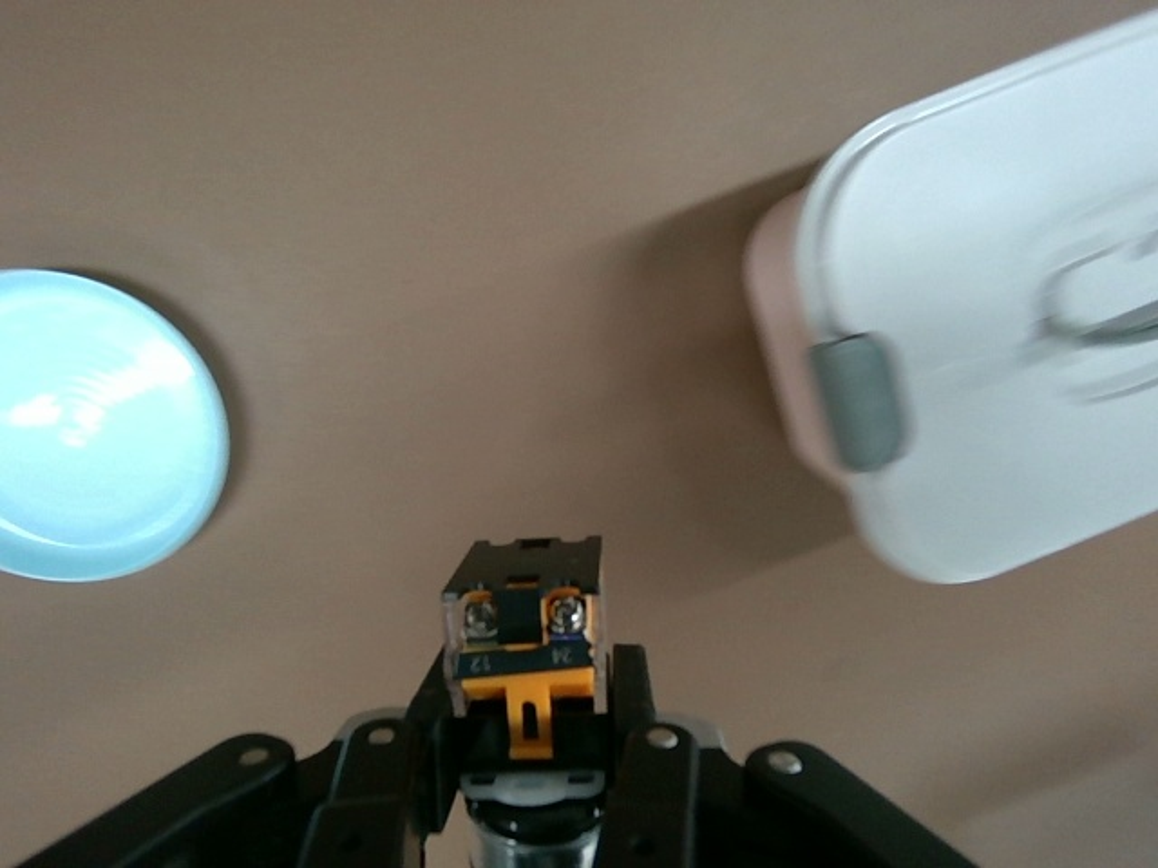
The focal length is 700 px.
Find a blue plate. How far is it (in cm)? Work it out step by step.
Location: (98, 427)
Endpoints: (114, 288), (114, 577)
Apparent size = 577 − 288 = 289 px
Actual size ≈ 17.6 cm
Distance = focal length × actual size / apparent size = 700 × 17.6 / 289 = 42.6 cm
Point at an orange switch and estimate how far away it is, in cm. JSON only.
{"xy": [525, 624], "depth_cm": 12.4}
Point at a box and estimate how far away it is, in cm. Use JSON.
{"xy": [997, 308], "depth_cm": 32.9}
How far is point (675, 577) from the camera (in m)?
0.501
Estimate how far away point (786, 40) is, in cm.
43.3
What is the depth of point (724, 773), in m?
0.115
